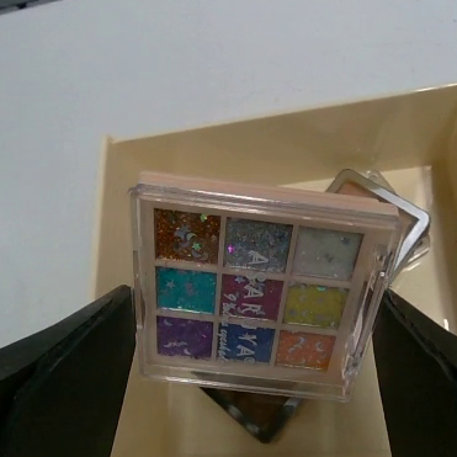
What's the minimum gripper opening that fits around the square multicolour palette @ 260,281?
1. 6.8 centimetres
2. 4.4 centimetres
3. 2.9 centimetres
1
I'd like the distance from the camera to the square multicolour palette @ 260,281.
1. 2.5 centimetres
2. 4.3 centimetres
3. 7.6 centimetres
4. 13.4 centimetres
4
